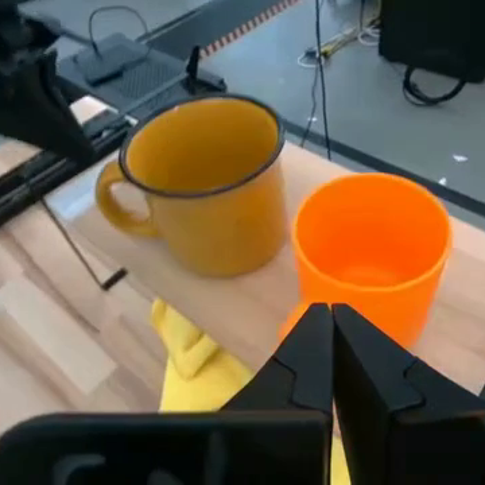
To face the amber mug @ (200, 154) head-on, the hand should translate 85 mm to the left and 3 mm up.
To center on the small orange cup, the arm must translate right.
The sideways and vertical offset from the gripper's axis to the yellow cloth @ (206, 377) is 96 mm to the left and 205 mm down.
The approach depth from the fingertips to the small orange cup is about 179 mm.
